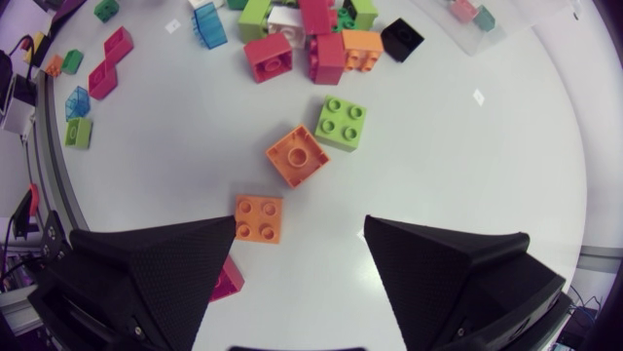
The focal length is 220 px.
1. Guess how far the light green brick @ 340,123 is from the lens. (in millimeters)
Depth: 150 millimeters.
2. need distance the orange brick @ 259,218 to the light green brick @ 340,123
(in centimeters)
Just about 8.5 centimeters.
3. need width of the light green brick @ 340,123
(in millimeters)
Looks like 32 millimeters.
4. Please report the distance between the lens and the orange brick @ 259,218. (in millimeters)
The depth is 142 millimeters.
